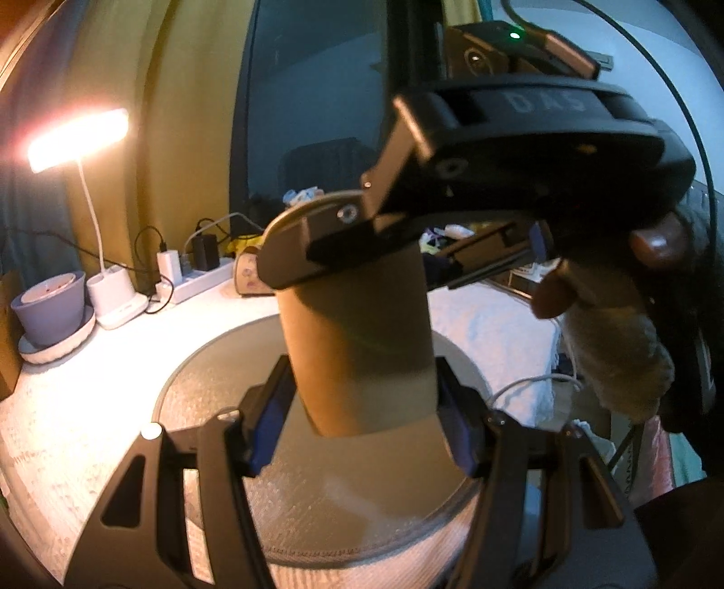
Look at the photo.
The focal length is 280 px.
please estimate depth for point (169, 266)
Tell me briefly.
The distance between the lens and point (169, 266) is 15.8 inches.
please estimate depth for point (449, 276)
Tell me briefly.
The distance between the lens and point (449, 276) is 5.5 inches.
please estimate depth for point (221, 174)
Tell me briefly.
The distance between the lens and point (221, 174) is 18.8 inches.
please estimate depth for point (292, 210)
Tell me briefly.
The distance between the lens and point (292, 210) is 3.7 inches.
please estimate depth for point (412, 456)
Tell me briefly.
The distance between the lens and point (412, 456) is 6.6 inches.
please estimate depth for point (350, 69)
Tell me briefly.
The distance between the lens and point (350, 69) is 31.1 inches.
